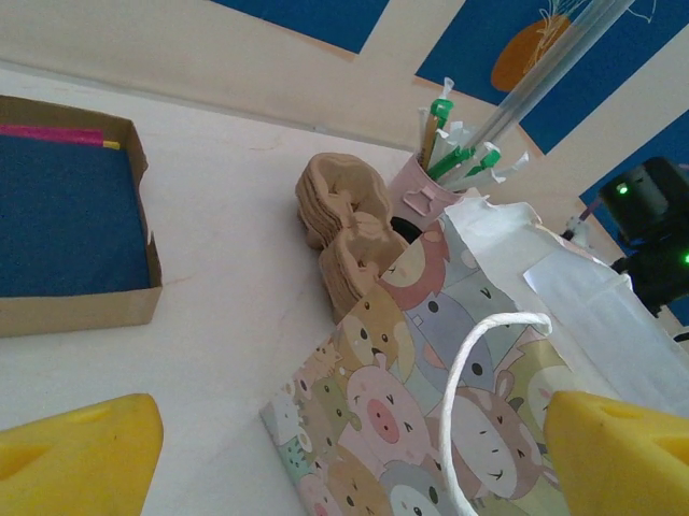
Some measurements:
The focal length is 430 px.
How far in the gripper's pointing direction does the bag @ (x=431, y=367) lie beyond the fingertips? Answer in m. 0.102m or so.
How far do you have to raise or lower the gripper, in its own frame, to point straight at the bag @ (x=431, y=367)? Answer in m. It's 0.073m down.
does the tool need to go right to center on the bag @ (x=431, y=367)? yes
